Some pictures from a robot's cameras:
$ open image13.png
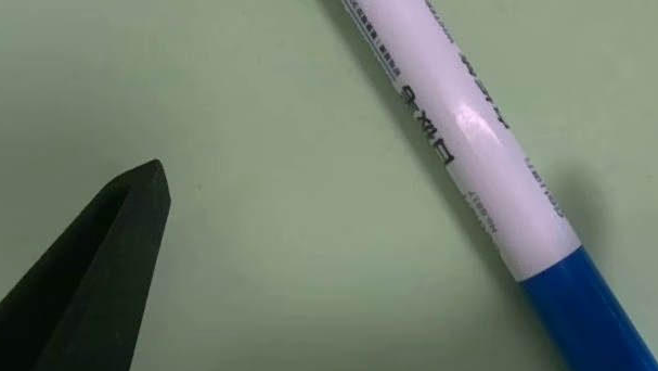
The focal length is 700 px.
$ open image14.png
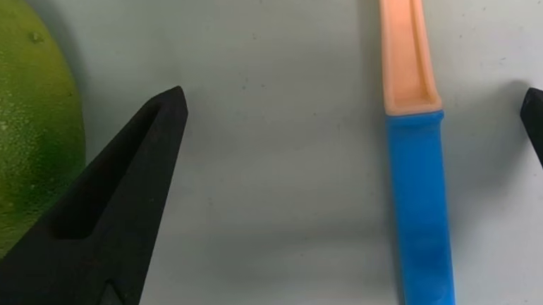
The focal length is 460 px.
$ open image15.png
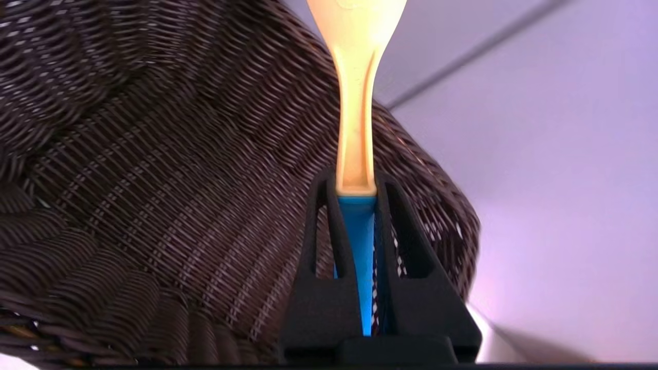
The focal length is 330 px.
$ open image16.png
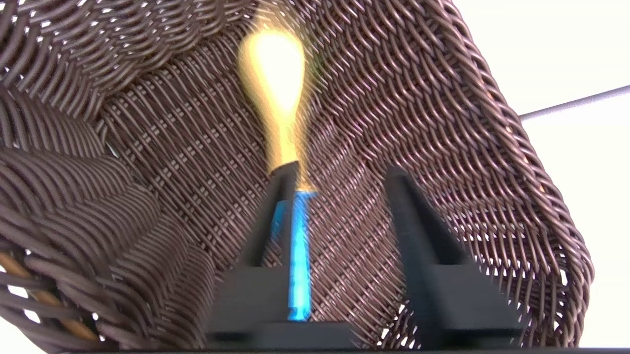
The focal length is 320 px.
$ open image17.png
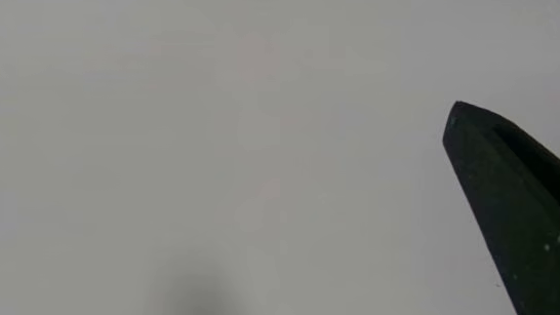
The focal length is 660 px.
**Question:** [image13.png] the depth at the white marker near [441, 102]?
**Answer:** That's 14cm.

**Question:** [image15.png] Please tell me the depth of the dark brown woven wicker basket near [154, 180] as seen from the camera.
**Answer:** That's 23cm.

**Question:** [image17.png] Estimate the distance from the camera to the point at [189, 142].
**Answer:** I'd estimate 24cm.

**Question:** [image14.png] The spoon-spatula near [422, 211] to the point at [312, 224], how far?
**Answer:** Close to 3cm.

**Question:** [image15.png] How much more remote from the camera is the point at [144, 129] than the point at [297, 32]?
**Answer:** My estimate is 4cm.

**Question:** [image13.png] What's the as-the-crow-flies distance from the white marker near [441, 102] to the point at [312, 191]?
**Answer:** Approximately 4cm.

